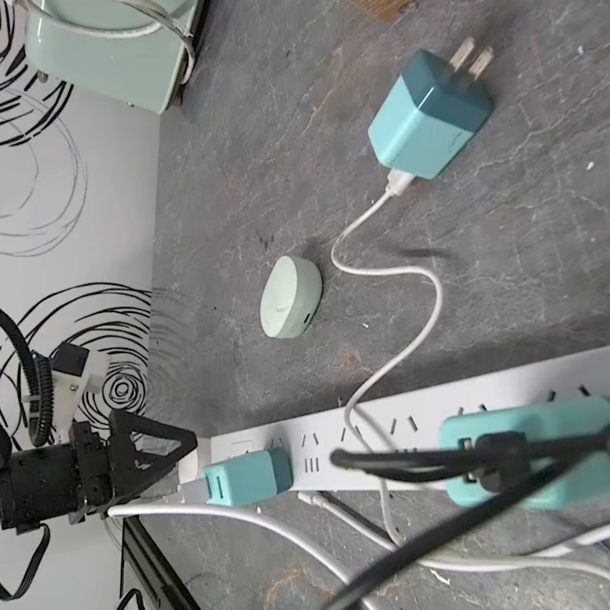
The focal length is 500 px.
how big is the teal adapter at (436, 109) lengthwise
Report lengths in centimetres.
7 centimetres

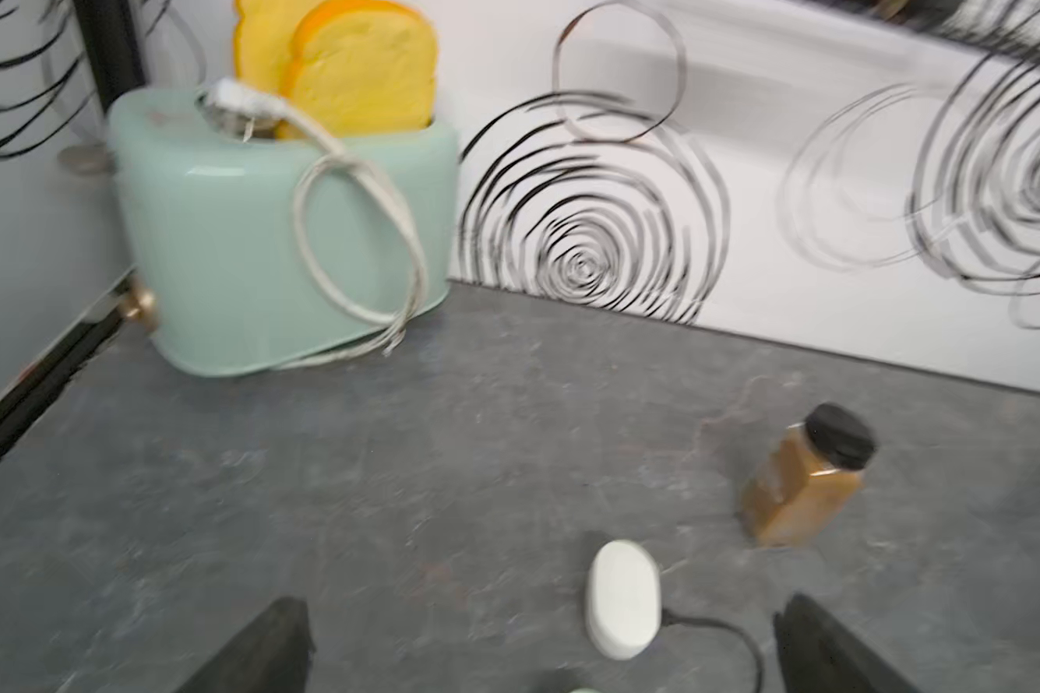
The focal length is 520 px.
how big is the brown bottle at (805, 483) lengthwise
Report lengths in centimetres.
11 centimetres

